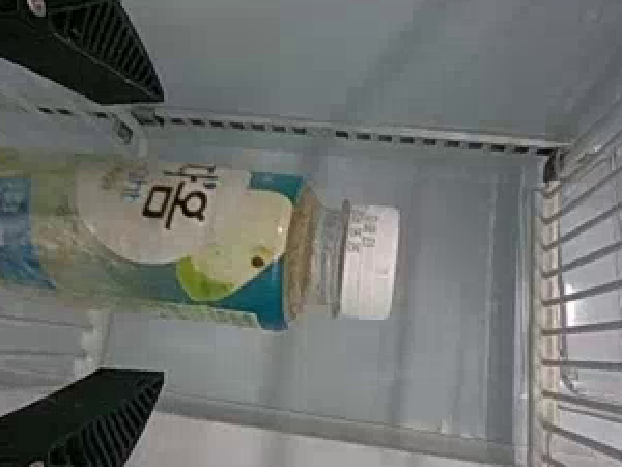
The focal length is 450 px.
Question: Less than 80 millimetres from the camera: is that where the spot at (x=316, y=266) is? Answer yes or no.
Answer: no

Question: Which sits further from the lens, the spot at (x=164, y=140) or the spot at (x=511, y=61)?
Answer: the spot at (x=164, y=140)

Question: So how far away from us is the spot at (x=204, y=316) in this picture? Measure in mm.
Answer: 152 millimetres

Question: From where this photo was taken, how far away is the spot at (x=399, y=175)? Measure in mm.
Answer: 311 millimetres

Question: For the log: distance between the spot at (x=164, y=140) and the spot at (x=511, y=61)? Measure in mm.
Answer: 234 millimetres

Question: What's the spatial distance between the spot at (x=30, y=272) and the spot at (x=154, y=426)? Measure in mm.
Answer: 173 millimetres

